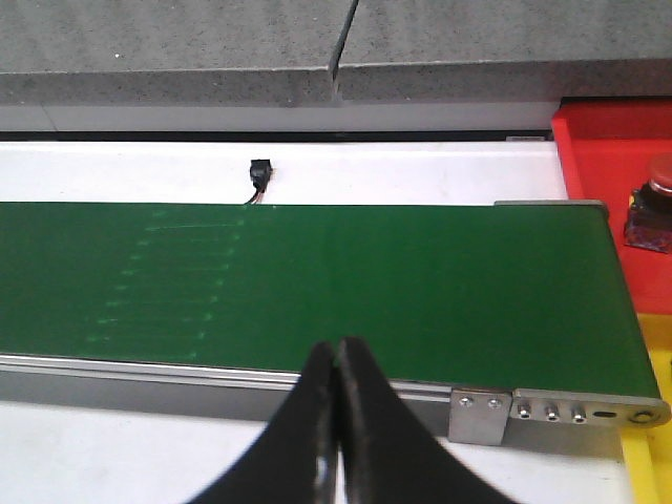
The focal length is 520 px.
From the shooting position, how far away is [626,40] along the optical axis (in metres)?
0.476

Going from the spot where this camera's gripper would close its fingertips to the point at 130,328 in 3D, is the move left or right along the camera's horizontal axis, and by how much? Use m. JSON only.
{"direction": "left", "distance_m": 0.139}

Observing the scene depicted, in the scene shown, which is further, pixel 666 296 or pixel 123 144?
pixel 123 144

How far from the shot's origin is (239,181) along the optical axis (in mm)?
554

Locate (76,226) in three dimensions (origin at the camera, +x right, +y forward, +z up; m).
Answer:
(-0.212, 0.430, 0.011)

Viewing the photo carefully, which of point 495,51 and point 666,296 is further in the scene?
point 495,51

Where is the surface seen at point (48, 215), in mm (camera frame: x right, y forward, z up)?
(-242, 443, 20)

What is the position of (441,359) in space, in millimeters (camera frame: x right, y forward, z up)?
(64, 306, -71)

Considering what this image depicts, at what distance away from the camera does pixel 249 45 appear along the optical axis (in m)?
0.554

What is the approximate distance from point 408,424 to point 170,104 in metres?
0.557

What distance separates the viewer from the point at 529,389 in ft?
0.942

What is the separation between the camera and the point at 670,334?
1.175 feet

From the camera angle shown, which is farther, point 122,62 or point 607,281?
point 122,62

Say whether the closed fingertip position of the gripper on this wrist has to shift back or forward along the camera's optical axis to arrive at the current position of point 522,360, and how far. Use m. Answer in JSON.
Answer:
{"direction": "forward", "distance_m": 0.183}

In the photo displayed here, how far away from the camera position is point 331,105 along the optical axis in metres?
0.548

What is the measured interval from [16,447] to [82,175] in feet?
1.041

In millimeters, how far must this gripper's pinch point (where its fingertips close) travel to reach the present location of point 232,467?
50

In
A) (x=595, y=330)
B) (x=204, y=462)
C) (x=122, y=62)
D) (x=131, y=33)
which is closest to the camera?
(x=595, y=330)

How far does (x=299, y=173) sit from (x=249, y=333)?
25.4cm

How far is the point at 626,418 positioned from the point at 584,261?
0.335 feet

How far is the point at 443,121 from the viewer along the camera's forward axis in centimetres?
54.8

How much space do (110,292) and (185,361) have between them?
0.091 meters

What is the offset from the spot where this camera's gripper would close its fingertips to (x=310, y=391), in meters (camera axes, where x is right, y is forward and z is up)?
(-0.007, -0.028, 0.006)

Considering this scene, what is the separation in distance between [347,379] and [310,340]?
0.237 metres

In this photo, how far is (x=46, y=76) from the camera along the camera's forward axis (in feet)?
1.875

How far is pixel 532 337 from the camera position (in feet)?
1.014

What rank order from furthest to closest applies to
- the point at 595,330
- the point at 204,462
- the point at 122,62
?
1. the point at 122,62
2. the point at 204,462
3. the point at 595,330
